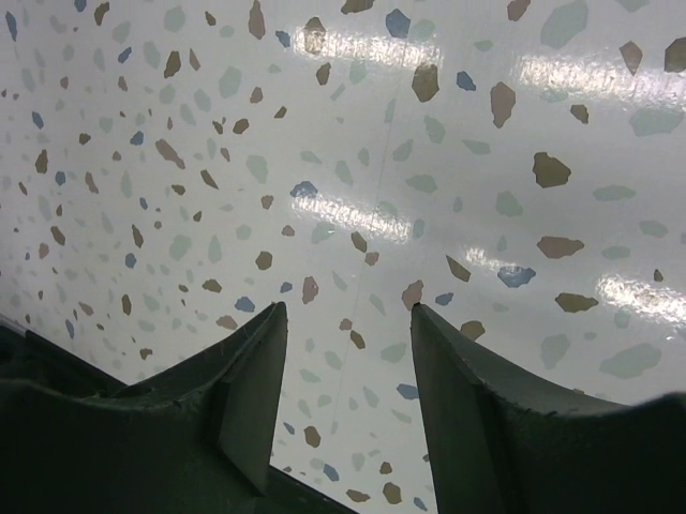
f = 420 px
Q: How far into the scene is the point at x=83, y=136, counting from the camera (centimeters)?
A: Approximately 33.9 centimeters.
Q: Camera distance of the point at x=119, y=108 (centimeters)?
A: Roughly 31.4 centimeters from the viewpoint.
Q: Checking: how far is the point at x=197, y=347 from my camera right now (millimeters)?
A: 349 millimeters, roughly.
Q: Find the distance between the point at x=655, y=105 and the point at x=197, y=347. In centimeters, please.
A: Just about 33.9 centimeters.
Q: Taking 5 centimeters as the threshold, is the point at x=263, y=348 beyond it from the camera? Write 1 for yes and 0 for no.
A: 1
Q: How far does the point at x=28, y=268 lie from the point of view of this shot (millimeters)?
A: Somewhere near 427 millimeters.
